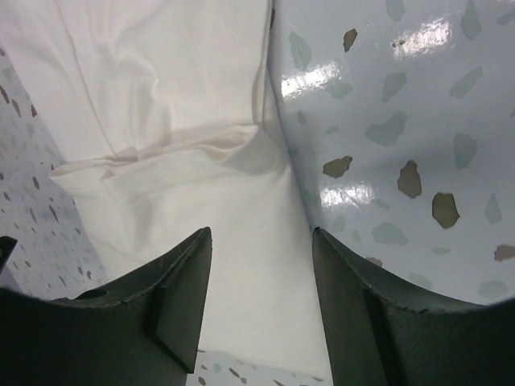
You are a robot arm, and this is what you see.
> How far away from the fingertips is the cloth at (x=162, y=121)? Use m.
About 0.142 m.
